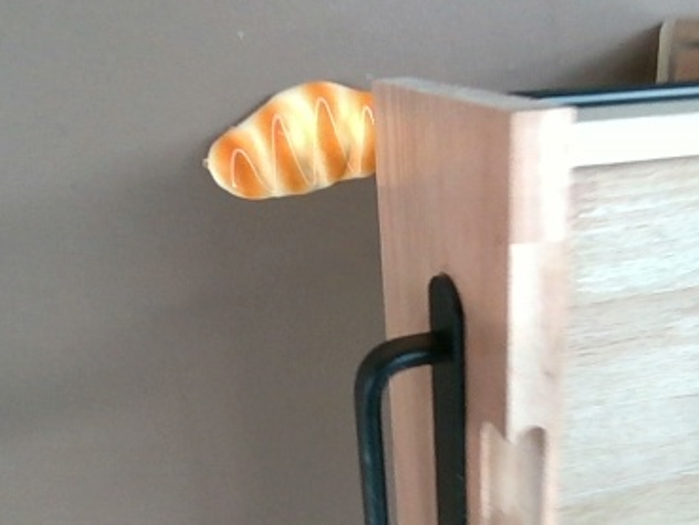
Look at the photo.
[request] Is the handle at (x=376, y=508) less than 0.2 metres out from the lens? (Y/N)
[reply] N
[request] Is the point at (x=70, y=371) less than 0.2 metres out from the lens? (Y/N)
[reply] N
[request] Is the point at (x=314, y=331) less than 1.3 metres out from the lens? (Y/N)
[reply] Y
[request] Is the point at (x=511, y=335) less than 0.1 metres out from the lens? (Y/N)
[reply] N
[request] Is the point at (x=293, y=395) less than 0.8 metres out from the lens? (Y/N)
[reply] Y
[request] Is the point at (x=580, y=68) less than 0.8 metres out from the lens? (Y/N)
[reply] Y
